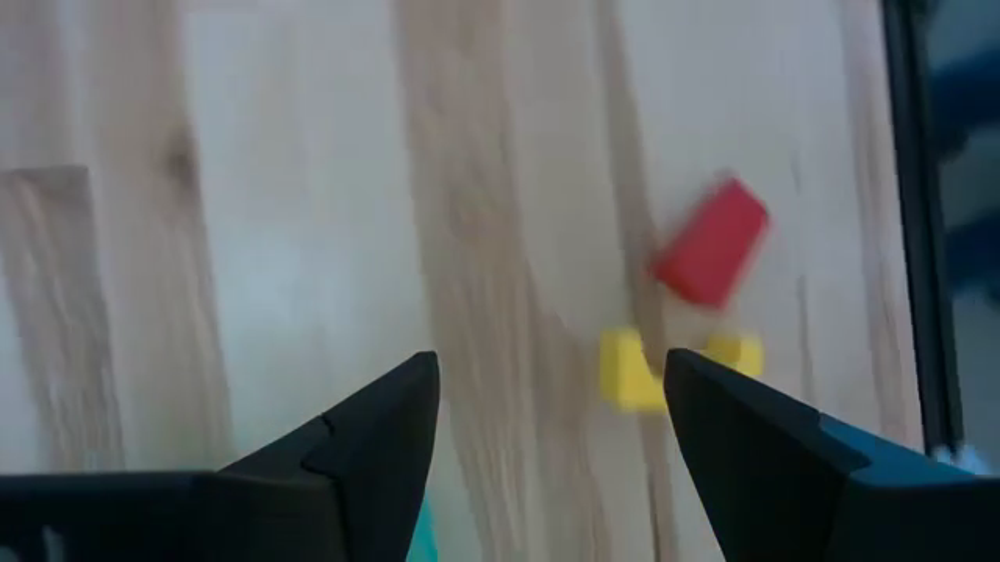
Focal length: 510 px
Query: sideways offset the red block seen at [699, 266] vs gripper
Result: 0.072 m to the right
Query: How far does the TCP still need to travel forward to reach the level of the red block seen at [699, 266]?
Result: 0.108 m
